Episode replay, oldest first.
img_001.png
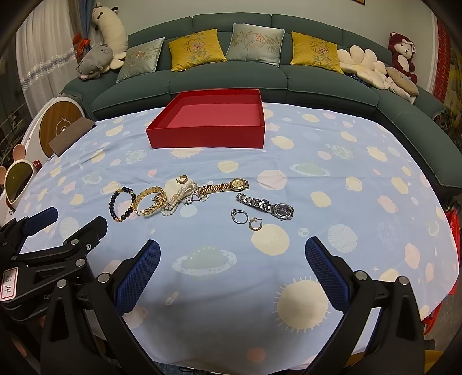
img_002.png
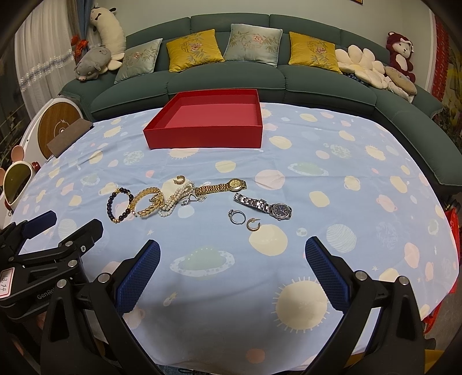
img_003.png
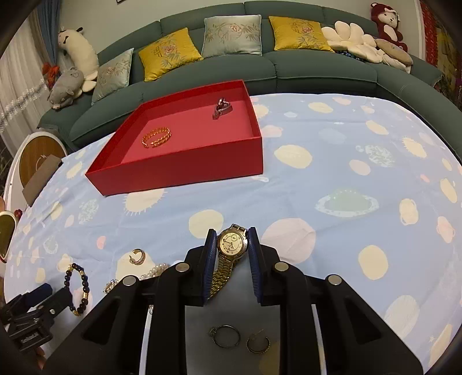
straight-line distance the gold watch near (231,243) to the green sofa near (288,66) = 916 mm
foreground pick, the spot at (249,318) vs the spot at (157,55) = the spot at (249,318)
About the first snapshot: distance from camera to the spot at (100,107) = 962 mm
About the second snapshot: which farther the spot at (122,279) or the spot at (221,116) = the spot at (221,116)
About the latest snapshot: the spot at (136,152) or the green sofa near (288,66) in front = the spot at (136,152)
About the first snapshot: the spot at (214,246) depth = 208 mm
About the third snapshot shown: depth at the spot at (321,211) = 154 mm
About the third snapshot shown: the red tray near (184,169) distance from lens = 189 mm
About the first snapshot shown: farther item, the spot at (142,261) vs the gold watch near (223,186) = the gold watch near (223,186)
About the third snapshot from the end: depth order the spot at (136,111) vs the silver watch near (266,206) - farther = the spot at (136,111)
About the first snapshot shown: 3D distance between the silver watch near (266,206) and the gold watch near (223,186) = 73 mm
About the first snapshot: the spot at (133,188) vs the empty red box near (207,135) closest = the spot at (133,188)
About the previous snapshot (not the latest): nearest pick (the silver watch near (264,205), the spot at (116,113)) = the silver watch near (264,205)
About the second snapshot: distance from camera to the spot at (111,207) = 252 mm
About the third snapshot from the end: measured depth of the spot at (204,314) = 151 mm
